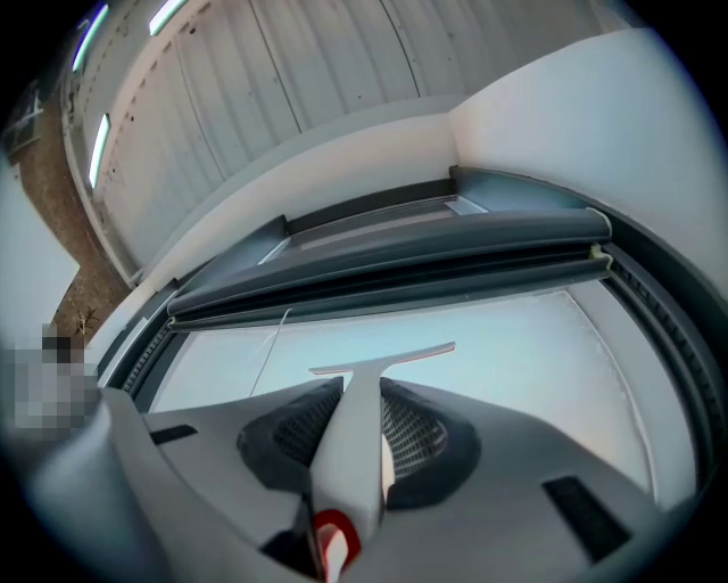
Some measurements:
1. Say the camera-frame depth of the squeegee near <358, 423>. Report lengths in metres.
about 0.089 m
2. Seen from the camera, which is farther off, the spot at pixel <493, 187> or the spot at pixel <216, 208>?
the spot at pixel <216, 208>
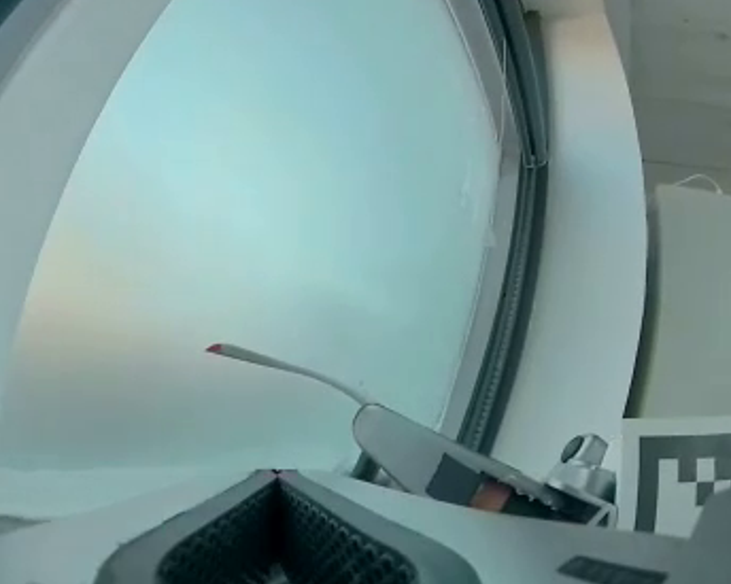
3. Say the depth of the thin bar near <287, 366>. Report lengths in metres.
about 0.241 m
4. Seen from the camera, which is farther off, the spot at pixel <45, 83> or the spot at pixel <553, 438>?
the spot at pixel <553, 438>
